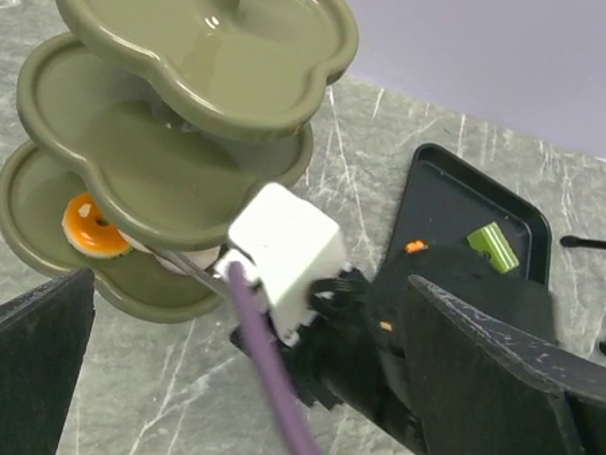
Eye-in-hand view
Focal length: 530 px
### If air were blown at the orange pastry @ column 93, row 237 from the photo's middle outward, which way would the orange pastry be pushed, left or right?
left

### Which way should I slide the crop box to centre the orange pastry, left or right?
left

